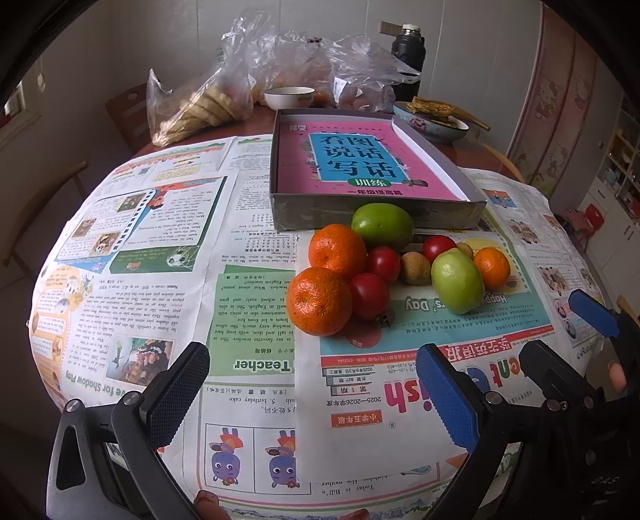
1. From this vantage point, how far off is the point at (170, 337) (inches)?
6.0 in or so.
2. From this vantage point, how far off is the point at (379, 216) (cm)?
I'd say 18.2 cm.
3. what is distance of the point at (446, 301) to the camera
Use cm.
It's roughly 16.0 cm from the lens.
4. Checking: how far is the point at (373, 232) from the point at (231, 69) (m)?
Best guess: 0.473 m.
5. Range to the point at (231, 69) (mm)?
That's 353 mm.
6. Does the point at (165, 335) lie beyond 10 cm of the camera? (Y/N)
Y
